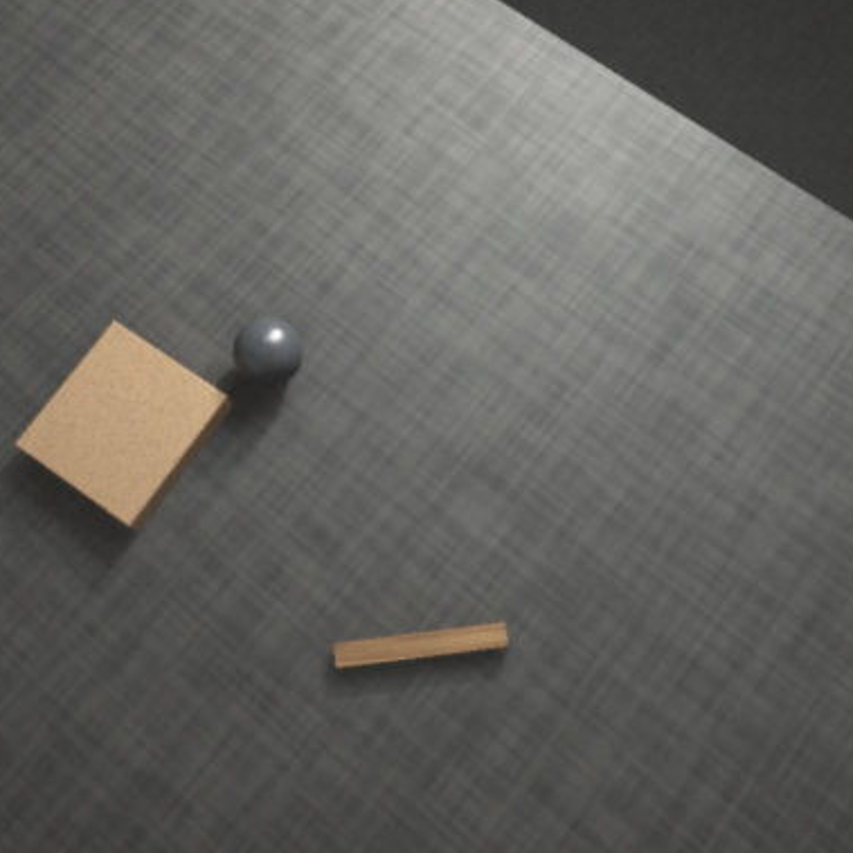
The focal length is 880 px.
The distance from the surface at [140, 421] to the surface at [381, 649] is 18.0 cm.
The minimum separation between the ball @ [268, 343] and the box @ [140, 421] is 1.4 cm.
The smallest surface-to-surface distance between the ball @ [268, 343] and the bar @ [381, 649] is 14.3 cm.
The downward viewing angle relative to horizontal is 75°.
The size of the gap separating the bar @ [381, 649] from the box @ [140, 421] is 12.5 cm.
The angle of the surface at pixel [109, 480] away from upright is 90°.
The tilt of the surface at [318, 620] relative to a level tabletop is 0°.
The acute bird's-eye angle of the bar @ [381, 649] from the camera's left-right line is 8°.
